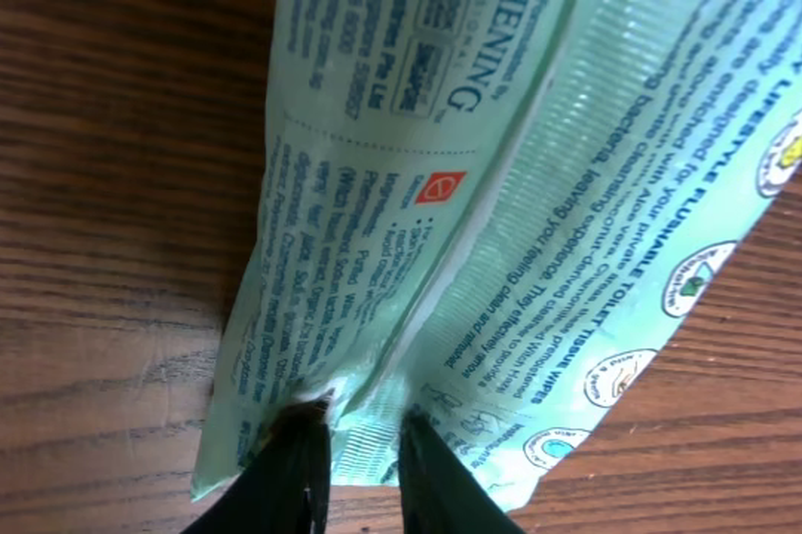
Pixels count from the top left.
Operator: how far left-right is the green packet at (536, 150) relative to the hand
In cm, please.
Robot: right: 2.7 cm
